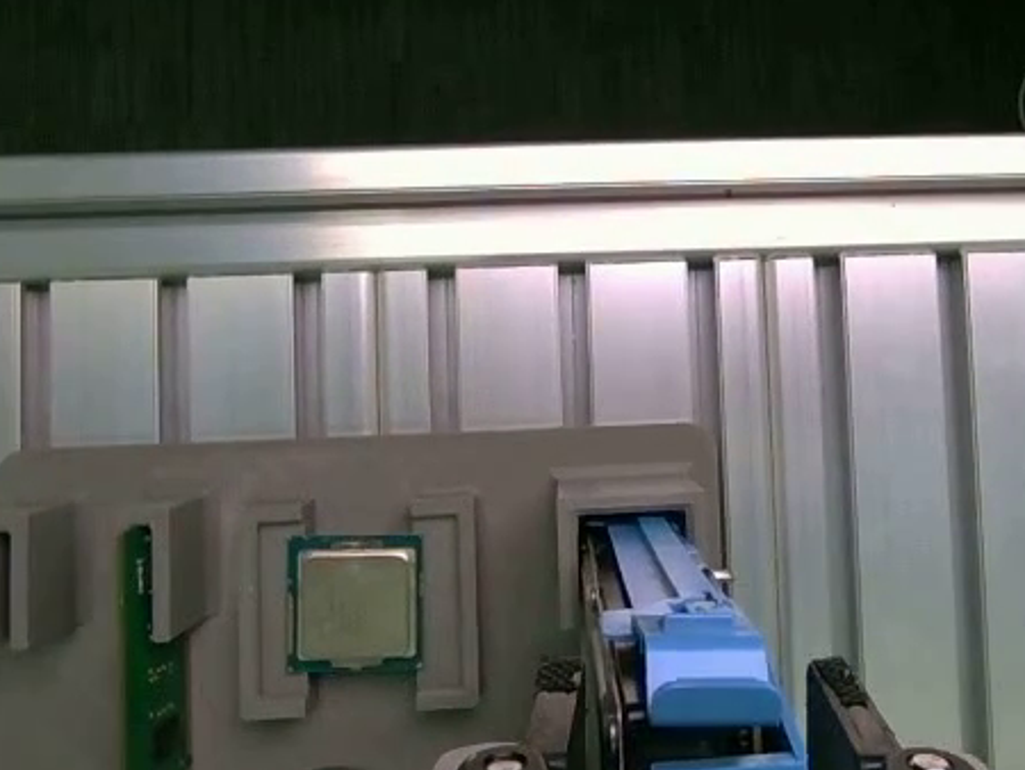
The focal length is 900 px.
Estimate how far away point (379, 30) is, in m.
1.075
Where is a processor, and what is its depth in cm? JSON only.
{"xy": [356, 604], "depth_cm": 24.6}
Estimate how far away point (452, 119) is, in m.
1.073
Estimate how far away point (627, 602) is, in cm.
16.8
